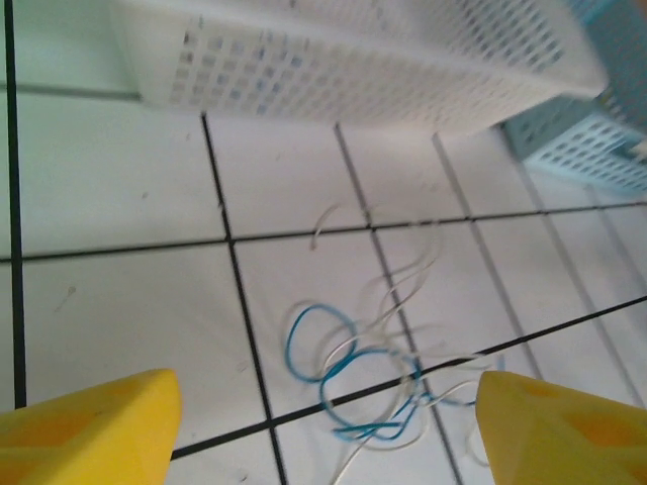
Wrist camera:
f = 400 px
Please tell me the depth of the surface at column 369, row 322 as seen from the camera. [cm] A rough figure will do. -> 24 centimetres.
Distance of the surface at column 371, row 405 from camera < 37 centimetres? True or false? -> True.
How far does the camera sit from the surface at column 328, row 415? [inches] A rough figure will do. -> 8 inches.
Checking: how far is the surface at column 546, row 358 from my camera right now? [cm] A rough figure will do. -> 30 centimetres.
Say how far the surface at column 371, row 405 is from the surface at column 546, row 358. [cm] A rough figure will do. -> 16 centimetres.
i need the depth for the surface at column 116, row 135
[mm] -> 226 millimetres.
